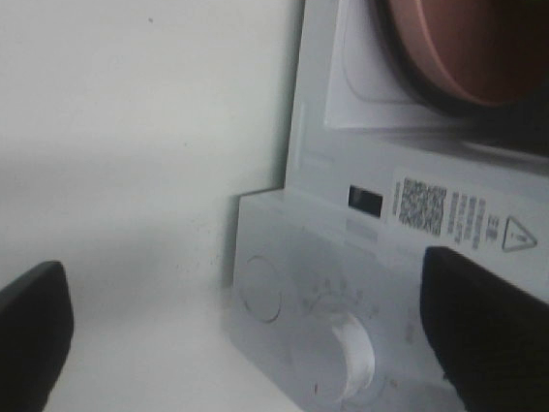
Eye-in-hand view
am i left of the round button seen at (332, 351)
yes
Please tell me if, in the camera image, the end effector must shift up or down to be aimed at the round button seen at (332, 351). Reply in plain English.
Down.
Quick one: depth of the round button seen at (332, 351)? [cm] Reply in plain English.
Around 20.8 cm.
